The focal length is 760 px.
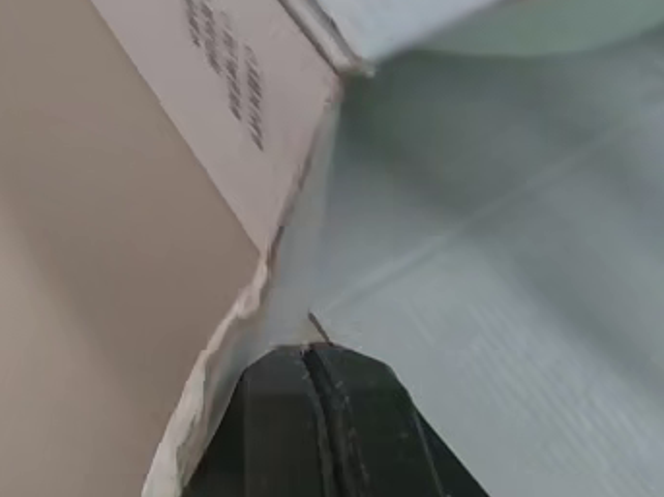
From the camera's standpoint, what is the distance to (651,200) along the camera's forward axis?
179mm

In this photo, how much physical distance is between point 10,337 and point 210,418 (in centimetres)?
8.8

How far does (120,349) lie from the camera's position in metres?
0.15

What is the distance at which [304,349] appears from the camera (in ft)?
0.27

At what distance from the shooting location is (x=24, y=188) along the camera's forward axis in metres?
0.17

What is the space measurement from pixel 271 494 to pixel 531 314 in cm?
11.3

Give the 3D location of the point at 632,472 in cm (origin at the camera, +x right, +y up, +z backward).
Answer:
(5.9, -4.5, -15.2)

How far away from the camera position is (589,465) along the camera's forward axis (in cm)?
15.2

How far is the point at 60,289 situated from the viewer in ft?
0.51

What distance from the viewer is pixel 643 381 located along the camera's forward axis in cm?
16.1

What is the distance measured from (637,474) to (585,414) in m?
0.01

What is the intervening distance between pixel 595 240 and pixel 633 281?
1.2cm

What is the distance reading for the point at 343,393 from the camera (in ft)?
0.24

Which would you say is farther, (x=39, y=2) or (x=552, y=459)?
(x=39, y=2)

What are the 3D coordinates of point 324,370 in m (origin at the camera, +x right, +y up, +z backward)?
(-0.001, -0.012, -0.078)

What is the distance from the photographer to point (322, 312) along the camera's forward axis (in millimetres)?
159

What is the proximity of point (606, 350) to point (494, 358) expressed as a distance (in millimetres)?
24

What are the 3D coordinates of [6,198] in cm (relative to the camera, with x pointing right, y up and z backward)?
(-7.1, 1.1, -16.4)

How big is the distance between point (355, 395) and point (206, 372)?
2.0 centimetres
